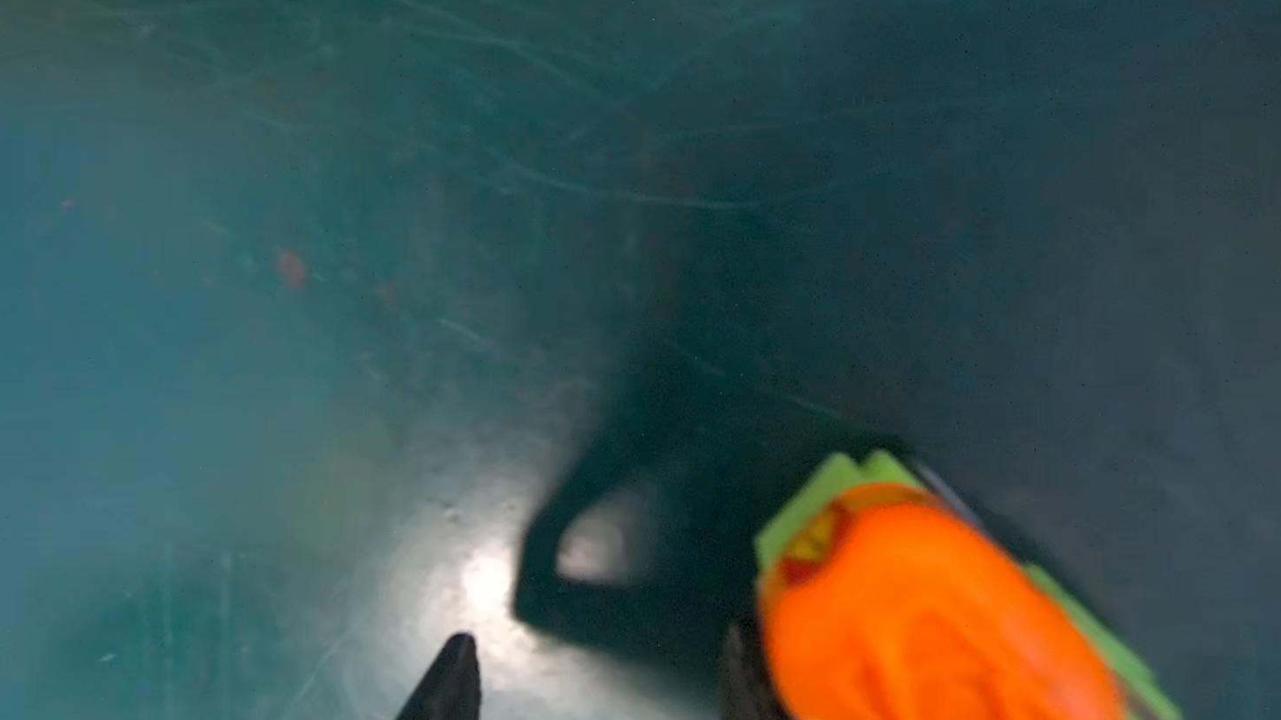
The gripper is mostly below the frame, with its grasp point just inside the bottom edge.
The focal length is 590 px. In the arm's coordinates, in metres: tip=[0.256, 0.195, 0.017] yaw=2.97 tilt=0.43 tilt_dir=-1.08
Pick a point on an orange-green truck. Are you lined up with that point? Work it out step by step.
Orange-green truck: pixel (945, 696)
Going straight down, the gripper lands at: (596, 630)
Gap right in the picture ≈ 0.042 m
Gap up in the picture ≈ 0.023 m (measured in the arm's xy plane; from this camera angle, the point appears below the landing spot)
Picture right, in the arm's axes = (cos(yaw), sin(yaw)) = (cos(2.97), sin(2.97)) = (-0.985, 0.171)
Picture up, in the arm's axes = (-sin(yaw), cos(yaw)) = (-0.171, -0.985)
Move = gap right × picture right + gap up × picture up = 0.042 × (-0.985, 0.171) + 0.023 × (-0.171, -0.985) = (-0.045, -0.015) m
Target = tip + move = (0.256, 0.195) + (-0.045, -0.015) = (0.211, 0.180) m
Length of the move = √((-0.045)² + (-0.015)²) = 0.047 m
Lined up (within 0.02 m)? 0.047 ≥ 0.02, so no
